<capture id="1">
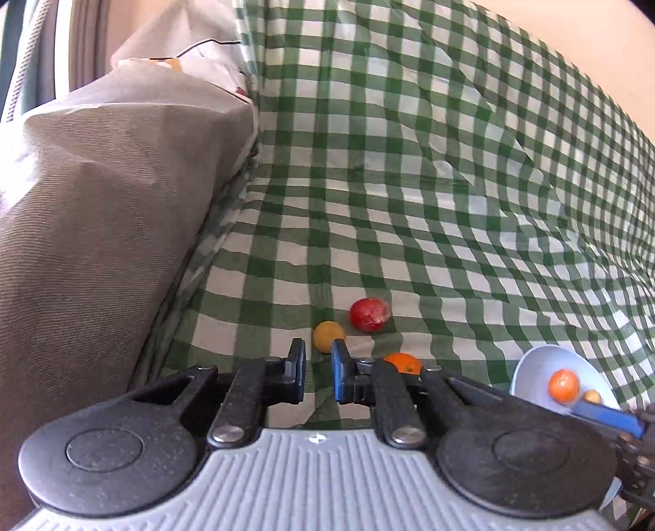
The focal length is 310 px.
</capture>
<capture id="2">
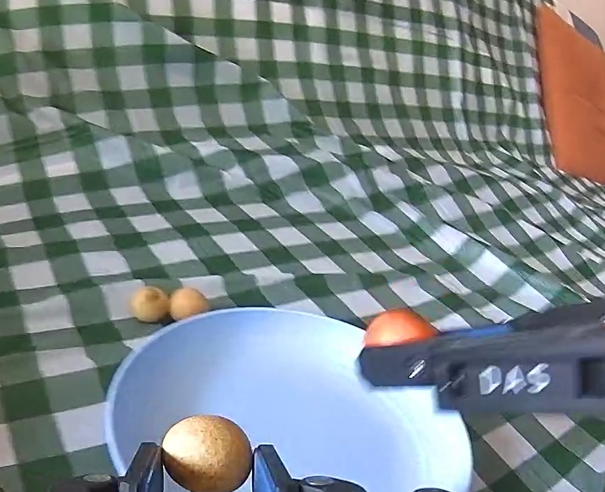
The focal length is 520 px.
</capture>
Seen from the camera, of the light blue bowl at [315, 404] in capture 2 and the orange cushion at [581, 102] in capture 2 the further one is the orange cushion.
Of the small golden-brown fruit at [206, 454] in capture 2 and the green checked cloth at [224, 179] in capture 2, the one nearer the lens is the small golden-brown fruit.
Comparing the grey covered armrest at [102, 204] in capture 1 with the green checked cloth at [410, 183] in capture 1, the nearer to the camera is the grey covered armrest.
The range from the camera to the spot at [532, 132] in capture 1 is 47.6cm.
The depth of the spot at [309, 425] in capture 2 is 29.5cm.
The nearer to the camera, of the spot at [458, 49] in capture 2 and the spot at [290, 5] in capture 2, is the spot at [290, 5] in capture 2.
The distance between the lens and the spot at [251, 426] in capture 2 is 28.4cm.
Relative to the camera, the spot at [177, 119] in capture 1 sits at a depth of 19.3cm.
